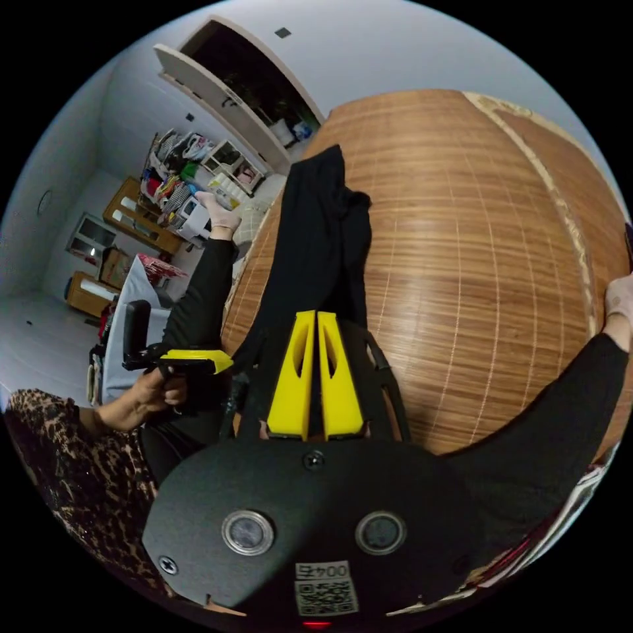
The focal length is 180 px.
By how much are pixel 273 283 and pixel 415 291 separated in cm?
28.7

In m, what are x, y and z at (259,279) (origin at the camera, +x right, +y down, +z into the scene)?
(-0.150, -0.108, 0.450)

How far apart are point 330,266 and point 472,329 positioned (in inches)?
10.38

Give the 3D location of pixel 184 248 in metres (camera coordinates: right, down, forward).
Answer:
(-2.589, -1.420, 2.868)

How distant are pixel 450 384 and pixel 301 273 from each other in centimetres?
32.7

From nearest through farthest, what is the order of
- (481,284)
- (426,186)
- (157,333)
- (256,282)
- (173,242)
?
(481,284) → (426,186) → (256,282) → (157,333) → (173,242)

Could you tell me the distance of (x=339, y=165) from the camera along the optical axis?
1.346ft

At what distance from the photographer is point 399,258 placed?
0.29 meters

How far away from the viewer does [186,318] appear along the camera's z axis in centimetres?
43.8

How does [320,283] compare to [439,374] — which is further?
[320,283]

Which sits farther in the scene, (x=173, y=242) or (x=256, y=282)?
(x=173, y=242)

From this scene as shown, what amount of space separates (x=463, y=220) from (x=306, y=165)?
1.618 ft

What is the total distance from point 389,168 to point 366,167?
6.5cm

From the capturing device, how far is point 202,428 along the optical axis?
30.8 centimetres

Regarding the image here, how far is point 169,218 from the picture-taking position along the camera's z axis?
164.9 centimetres

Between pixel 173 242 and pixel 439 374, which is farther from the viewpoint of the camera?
pixel 173 242

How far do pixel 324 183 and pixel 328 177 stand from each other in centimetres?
2.7

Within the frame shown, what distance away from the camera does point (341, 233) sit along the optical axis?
1.153 feet

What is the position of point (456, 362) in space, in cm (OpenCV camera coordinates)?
(19.5, 5.7, 21.4)

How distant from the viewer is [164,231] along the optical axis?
2.78 metres

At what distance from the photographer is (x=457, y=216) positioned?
0.823 ft

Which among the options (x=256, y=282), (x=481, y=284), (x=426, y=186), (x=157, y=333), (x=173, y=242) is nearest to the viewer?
(x=481, y=284)

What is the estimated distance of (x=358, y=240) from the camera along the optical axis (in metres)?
0.33
